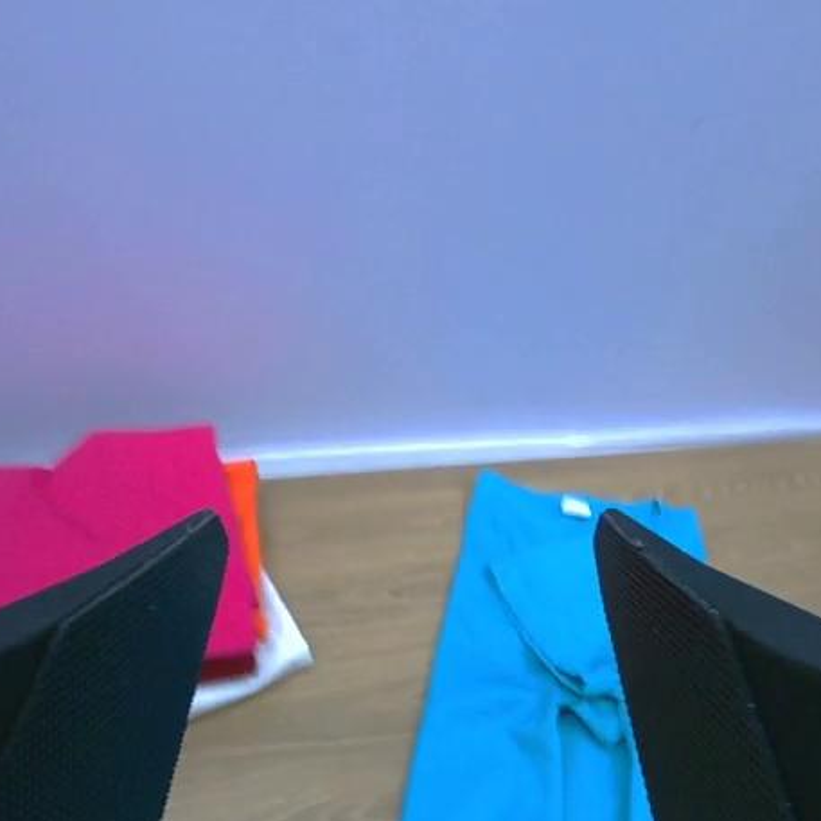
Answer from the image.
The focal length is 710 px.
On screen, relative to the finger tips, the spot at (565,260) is higher.
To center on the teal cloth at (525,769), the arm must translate right.
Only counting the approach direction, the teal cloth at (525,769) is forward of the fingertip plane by 0.054 m.
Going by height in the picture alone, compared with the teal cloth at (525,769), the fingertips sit higher.
